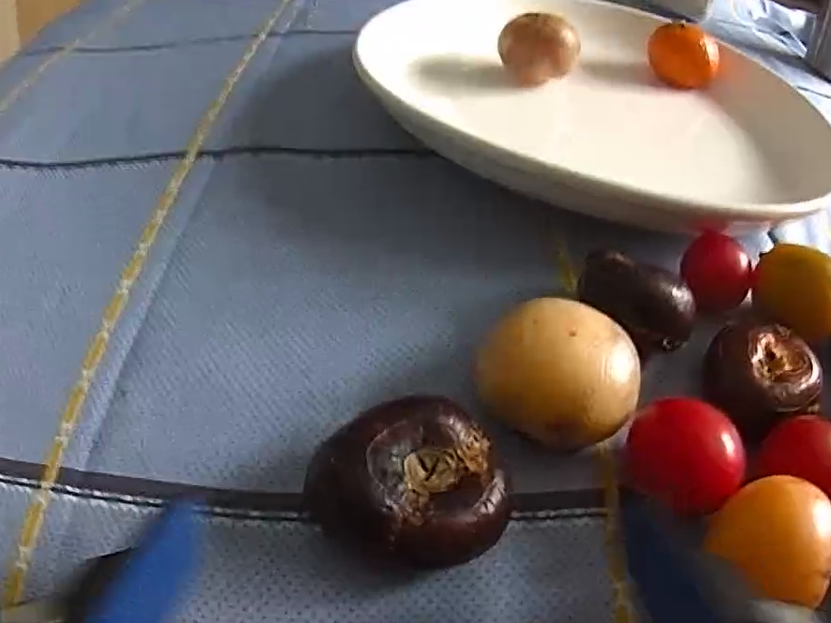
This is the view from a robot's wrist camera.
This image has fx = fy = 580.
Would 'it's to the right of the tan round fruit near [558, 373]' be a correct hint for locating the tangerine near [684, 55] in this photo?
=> yes
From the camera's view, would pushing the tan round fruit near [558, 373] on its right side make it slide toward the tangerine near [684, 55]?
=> no
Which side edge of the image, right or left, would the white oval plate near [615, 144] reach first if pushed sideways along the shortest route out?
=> right
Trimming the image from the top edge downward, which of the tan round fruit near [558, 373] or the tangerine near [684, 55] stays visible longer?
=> the tan round fruit
